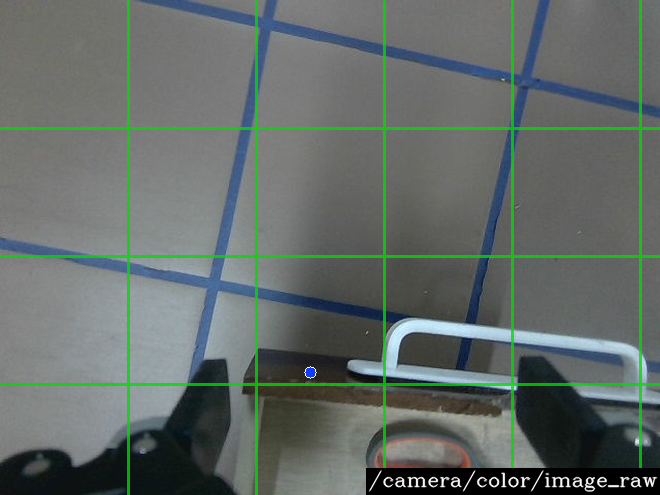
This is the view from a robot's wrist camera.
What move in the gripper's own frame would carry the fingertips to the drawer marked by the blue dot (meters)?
left by 0.029 metres, down by 0.053 metres and forward by 0.098 metres

